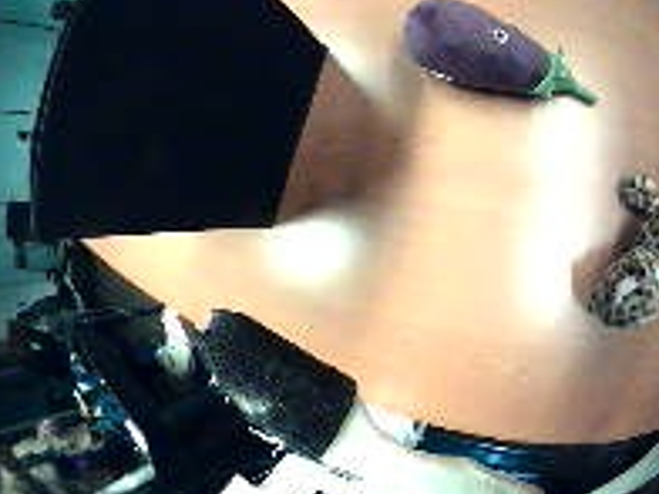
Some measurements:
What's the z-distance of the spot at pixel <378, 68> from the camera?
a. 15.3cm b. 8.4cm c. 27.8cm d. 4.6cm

c.

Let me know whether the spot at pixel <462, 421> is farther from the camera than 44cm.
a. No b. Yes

a.

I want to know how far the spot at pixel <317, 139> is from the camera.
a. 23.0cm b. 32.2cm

b.

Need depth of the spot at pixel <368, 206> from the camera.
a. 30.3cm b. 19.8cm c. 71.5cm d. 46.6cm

a.

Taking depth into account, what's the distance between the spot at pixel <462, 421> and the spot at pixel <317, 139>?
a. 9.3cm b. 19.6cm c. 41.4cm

c.

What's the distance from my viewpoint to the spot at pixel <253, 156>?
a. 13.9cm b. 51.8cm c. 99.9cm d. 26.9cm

d.

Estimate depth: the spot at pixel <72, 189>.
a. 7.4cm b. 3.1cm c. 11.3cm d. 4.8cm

c.

